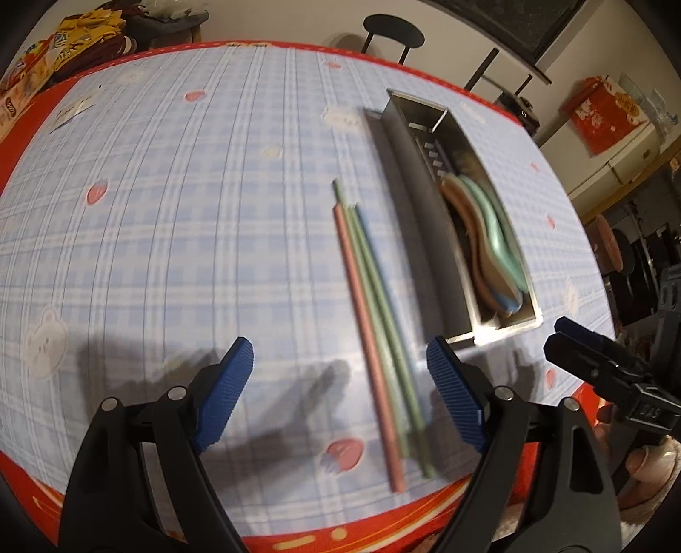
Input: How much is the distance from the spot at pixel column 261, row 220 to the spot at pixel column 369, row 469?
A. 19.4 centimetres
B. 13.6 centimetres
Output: A. 19.4 centimetres
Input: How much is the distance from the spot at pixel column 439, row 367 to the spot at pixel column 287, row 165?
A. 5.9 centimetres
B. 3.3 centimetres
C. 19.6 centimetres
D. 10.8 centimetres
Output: C. 19.6 centimetres
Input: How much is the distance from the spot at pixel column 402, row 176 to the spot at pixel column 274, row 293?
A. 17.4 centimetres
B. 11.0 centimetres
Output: A. 17.4 centimetres
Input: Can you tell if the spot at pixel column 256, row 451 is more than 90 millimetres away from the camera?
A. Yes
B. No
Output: A. Yes
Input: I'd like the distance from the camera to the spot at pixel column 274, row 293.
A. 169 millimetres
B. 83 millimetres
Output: A. 169 millimetres
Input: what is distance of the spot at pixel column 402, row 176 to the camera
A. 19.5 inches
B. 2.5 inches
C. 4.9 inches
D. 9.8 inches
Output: D. 9.8 inches
